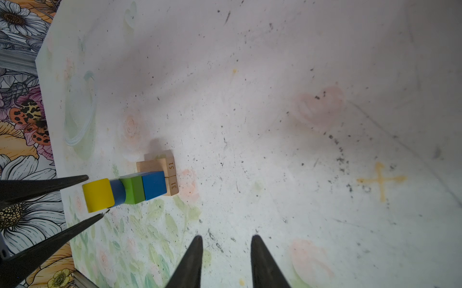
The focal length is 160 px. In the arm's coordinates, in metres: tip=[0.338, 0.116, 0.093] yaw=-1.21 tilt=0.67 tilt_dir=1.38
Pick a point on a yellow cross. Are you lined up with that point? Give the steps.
Yellow cross: at (400, 179)
Going straight down, the gripper lands at: (270, 196)
Gap right in the image: about 0.089 m
Gap up in the image: about 0.032 m
Image right, in the arm's axes = (cos(yaw), sin(yaw)) = (cos(-1.21), sin(-1.21)) = (0.353, -0.936)
Image up, in the arm's axes = (-sin(yaw), cos(yaw)) = (0.936, 0.353)
Move = gap right * image right + gap up * image up = 0.089 * (0.353, -0.936) + 0.032 * (0.936, 0.353) = (0.061, -0.072) m
New position = tip + move = (0.338, 0.116) + (0.061, -0.072) = (0.399, 0.044) m
Length of the move = sqrt(0.061^2 + (-0.072)^2) = 0.094 m
Lined up (within 0.02 m)? 0.094 >= 0.02, so no
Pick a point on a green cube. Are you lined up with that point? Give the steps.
Green cube: at (132, 181)
Going straight down, the gripper lands at: (270, 196)
Gap right in the image: about -0.144 m
Gap up in the image: about 0.005 m
Image right, in the arm's axes = (cos(yaw), sin(yaw)) = (cos(-1.21), sin(-1.21)) = (0.353, -0.936)
Image up, in the arm's axes = (-sin(yaw), cos(yaw)) = (0.936, 0.353)
Move = gap right * image right + gap up * image up = -0.144 * (0.353, -0.936) + 0.005 * (0.936, 0.353) = (-0.046, 0.137) m
New position = tip + move = (0.338, 0.116) + (-0.046, 0.137) = (0.292, 0.253) m
Length of the move = sqrt((-0.046)^2 + 0.137^2) = 0.145 m
Lined up (within 0.02 m)? 0.145 >= 0.02, so no
